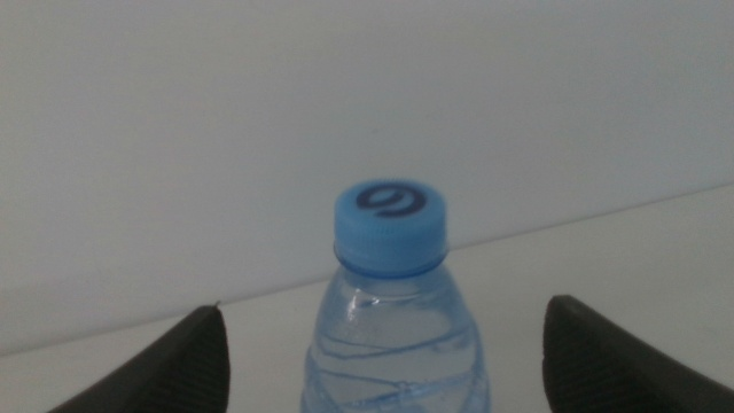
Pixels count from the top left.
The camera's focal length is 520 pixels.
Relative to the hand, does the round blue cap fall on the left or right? right
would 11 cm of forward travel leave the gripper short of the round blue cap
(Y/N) Y
